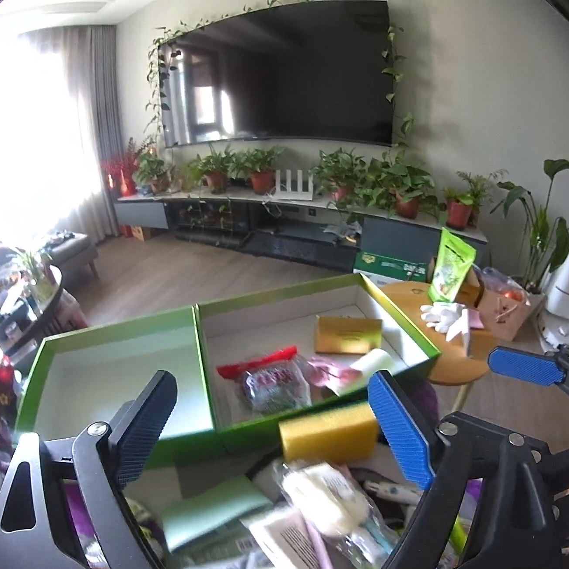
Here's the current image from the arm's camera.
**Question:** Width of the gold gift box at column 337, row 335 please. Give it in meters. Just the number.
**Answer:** 0.053

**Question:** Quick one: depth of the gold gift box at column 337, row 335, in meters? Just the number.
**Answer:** 0.373

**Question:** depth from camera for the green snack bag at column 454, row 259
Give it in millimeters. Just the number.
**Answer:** 593

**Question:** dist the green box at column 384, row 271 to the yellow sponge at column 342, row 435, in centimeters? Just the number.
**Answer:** 104.3

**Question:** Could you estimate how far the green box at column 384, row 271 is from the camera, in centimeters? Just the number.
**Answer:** 113.8

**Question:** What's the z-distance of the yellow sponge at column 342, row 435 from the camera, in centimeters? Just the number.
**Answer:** 22.2

